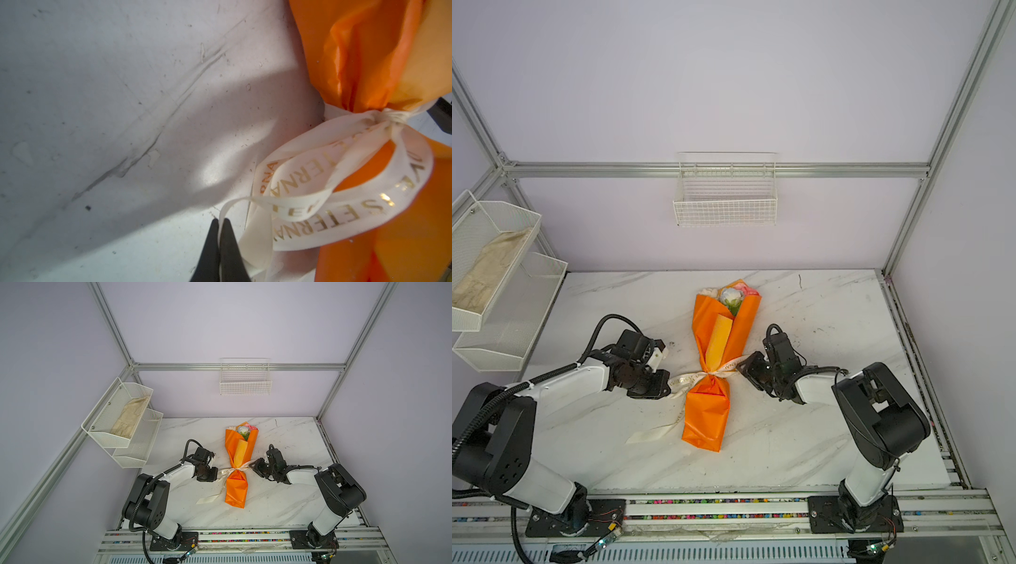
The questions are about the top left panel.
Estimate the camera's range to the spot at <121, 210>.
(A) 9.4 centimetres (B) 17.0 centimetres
(A) 9.4 centimetres
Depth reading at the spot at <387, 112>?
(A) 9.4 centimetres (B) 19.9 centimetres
(A) 9.4 centimetres
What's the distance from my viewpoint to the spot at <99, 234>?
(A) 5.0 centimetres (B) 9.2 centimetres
(B) 9.2 centimetres
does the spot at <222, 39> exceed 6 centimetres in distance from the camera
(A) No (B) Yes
(B) Yes
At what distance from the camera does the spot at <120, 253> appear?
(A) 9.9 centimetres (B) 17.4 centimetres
(A) 9.9 centimetres
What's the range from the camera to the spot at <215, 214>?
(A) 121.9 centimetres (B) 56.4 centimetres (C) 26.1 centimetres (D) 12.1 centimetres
(D) 12.1 centimetres
